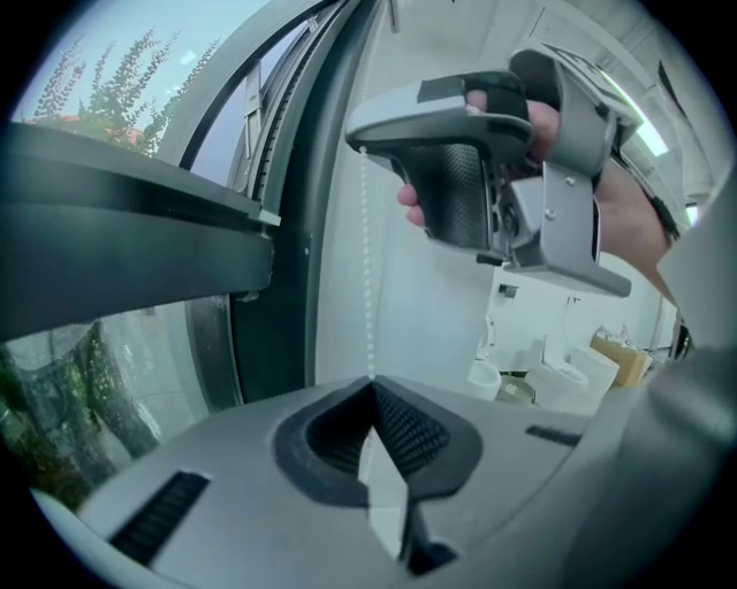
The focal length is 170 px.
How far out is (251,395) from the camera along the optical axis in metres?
0.24

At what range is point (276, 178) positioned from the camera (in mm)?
154

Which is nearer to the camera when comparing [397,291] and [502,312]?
[397,291]

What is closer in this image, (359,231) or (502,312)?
(359,231)

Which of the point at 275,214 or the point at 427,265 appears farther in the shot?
the point at 427,265

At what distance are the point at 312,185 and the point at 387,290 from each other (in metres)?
0.16

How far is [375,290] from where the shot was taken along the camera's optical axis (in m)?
0.22

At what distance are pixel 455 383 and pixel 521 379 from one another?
252.7cm

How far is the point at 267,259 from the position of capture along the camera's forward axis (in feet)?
0.62

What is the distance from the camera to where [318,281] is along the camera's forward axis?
0.22 m

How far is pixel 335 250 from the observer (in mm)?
222

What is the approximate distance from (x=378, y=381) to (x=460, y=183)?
134 mm

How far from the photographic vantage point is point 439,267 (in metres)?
0.21

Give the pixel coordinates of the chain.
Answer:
(366, 266)

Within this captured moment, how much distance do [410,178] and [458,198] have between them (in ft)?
0.11

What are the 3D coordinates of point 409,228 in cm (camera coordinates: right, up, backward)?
(4.9, 8.1, -20.6)

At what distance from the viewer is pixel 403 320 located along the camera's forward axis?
0.23 metres

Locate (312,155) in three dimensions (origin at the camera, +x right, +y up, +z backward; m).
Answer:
(-0.070, 0.167, -0.173)
